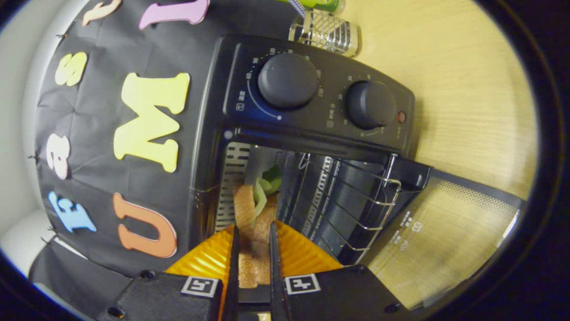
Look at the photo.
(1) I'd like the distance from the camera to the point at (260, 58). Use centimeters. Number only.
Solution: 9.2
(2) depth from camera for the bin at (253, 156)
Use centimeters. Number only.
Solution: no bin in view
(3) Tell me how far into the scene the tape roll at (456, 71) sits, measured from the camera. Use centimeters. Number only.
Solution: no tape roll in this image
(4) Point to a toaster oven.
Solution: (218, 125)
